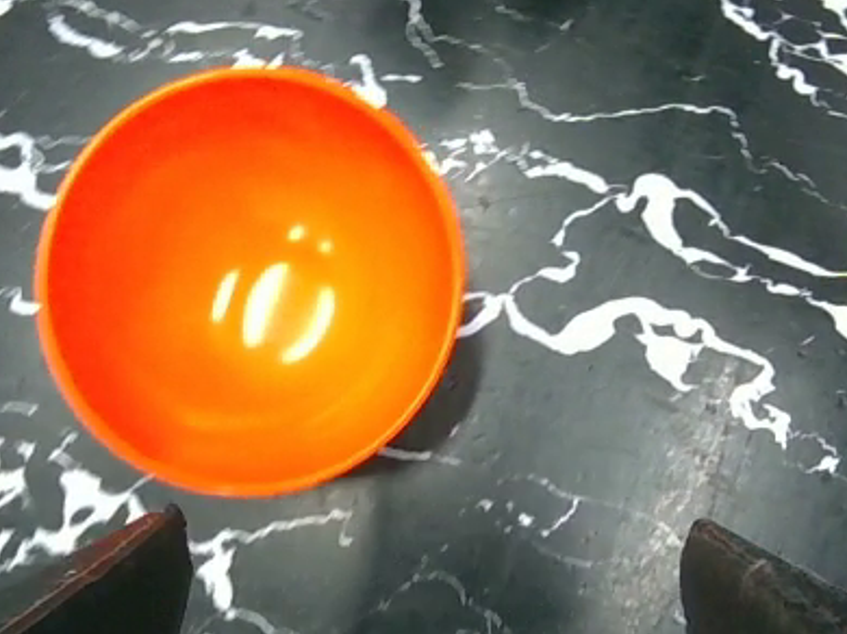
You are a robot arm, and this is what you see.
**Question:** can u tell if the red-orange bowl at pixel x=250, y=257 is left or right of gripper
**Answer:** Left

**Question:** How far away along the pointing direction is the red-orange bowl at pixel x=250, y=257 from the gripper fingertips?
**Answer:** 121 millimetres

